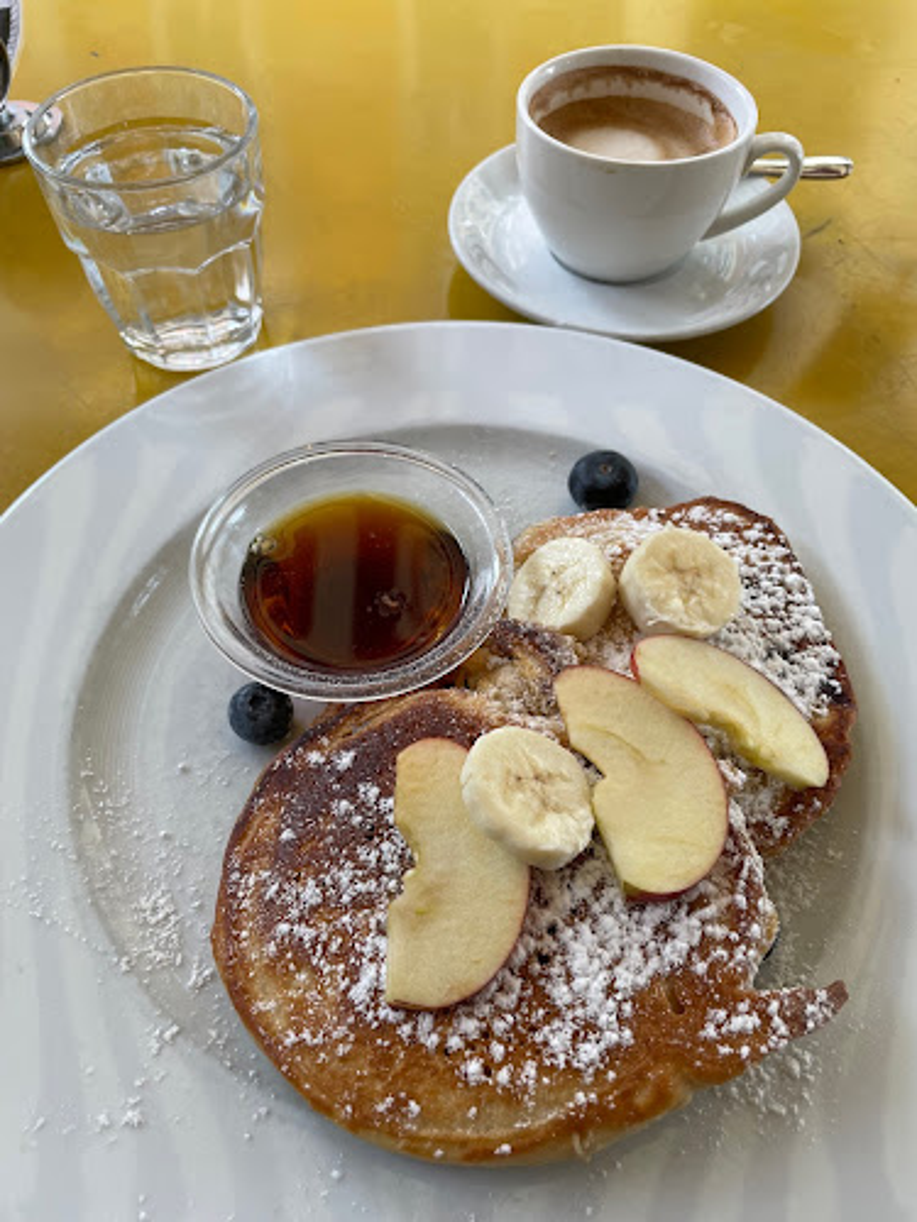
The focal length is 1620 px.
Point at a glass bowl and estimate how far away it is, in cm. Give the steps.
Location: (324, 485)
Endpoints: (191, 575), (509, 543)
Span in pixels = √((509 - 191)² + (575 - 543)²) = 320 px
Actual span ≈ 9.9 cm
Depth = focal length × actual span / span in pixels = 1620 × 9.9 / 320 = 50.1 cm
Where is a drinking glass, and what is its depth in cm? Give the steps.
Location: (160, 206)
Endpoints: (113, 74), (213, 365)
Span in pixels = √((213 - 113)² + (365 - 74)²) = 308 px
Actual span ≈ 10.7 cm
Depth = focal length × actual span / span in pixels = 1620 × 10.7 / 308 = 56.3 cm
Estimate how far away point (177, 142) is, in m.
0.587
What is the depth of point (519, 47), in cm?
71.6
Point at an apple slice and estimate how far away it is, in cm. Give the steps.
Location: (448, 888)
Endpoints: (438, 739), (453, 1003)
Span in pixels = √((453 - 438)² + (1003 - 739)²) = 264 px
Actual span ≈ 6.8 cm
Depth = focal length × actual span / span in pixels = 1620 × 6.8 / 264 = 41.7 cm
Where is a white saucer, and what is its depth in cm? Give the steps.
Location: (612, 306)
Endpoints: (451, 240), (783, 289)
Span in pixels = √((783 - 451)² + (289 - 240)²) = 336 px
Actual span ≈ 12.1 cm
Depth = focal length × actual span / span in pixels = 1620 × 12.1 / 336 = 58.3 cm
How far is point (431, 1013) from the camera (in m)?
0.411
